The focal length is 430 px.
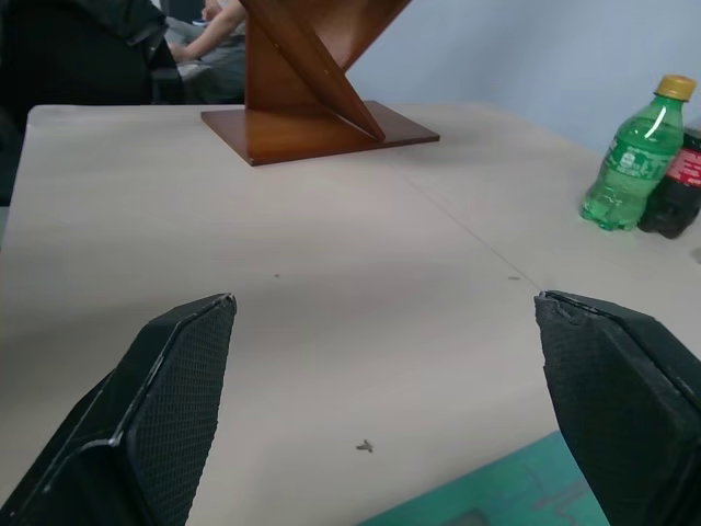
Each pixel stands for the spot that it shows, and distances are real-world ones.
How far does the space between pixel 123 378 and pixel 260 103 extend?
62.6 cm

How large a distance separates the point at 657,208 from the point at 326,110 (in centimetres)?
44.9

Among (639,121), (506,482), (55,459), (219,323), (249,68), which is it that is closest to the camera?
(55,459)

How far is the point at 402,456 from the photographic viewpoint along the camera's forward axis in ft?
0.736

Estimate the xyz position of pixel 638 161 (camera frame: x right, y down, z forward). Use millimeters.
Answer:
(293, -101, 426)

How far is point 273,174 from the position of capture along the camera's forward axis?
19.13 inches

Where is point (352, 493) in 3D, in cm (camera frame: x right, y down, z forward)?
(0.4, 11.1, 20.6)

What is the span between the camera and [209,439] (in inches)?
3.32

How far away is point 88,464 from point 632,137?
20.17 inches

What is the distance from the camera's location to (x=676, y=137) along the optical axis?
0.409 m

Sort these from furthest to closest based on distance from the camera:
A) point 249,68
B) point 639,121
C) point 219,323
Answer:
point 249,68, point 639,121, point 219,323

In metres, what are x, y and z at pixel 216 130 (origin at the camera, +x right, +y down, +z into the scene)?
(-0.168, -0.172, 0.563)

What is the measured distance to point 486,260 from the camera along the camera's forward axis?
0.392 meters

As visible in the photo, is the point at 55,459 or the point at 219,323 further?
the point at 219,323

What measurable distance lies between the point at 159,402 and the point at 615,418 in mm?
73

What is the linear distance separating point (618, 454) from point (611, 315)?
0.023 m

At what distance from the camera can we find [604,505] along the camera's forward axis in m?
0.073

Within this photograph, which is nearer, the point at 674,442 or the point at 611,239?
the point at 674,442

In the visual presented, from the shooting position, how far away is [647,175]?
426 millimetres

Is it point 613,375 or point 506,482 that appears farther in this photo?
point 506,482

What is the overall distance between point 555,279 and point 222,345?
0.356m

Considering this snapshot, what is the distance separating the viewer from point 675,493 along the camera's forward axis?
0.058 m

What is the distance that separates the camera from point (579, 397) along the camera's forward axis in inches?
3.18
